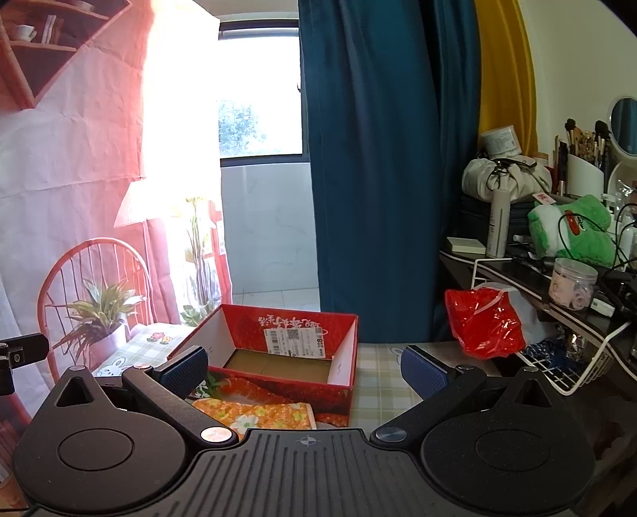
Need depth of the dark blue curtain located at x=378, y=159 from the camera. About 56.4 cm
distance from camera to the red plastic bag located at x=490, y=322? About 44.7 cm
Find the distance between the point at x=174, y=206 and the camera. About 90.7 cm
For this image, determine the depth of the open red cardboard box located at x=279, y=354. About 65.4 cm
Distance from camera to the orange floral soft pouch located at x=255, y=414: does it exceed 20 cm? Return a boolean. True
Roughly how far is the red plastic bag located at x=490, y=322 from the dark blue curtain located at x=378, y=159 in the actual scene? About 38.4 cm
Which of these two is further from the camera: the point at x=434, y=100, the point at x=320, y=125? The point at x=320, y=125
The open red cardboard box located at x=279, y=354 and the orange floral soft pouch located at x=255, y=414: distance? About 29.2 cm
